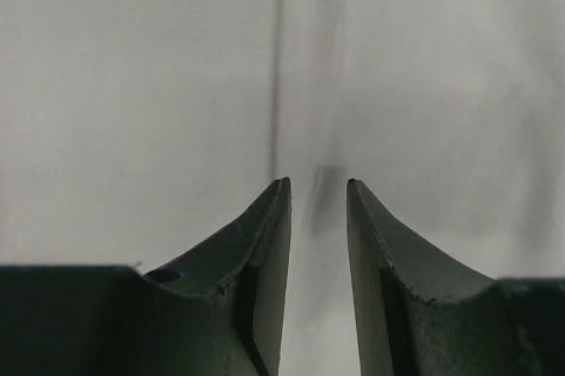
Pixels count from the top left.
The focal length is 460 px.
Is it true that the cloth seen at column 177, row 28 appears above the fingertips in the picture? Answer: yes
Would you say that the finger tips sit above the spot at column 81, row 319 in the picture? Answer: yes
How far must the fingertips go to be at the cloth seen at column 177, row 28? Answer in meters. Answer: approx. 0.073m
